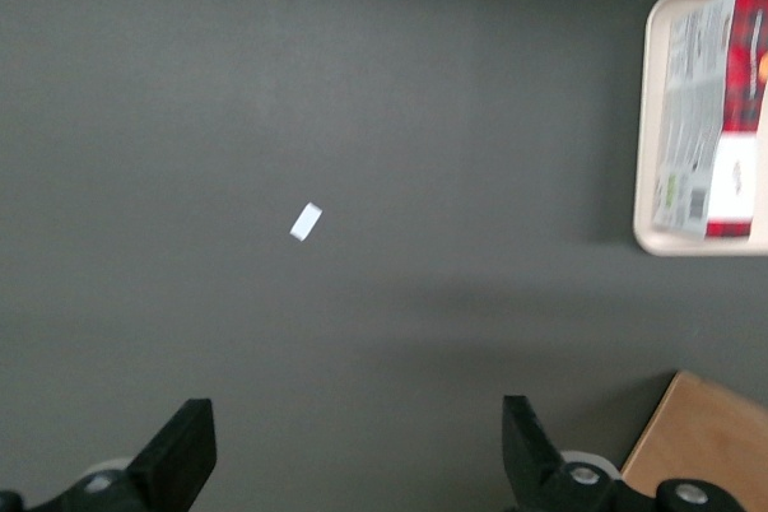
Operator: In gripper terms, how much left/right and up/down until the tool tip points at the box at [722, 97]?
Robot: 29.7 centimetres right, 13.1 centimetres up
Operator: How far is it, along the gripper's heading, from the fingertips to the box at [722, 97]?
Robot: 27.9 centimetres
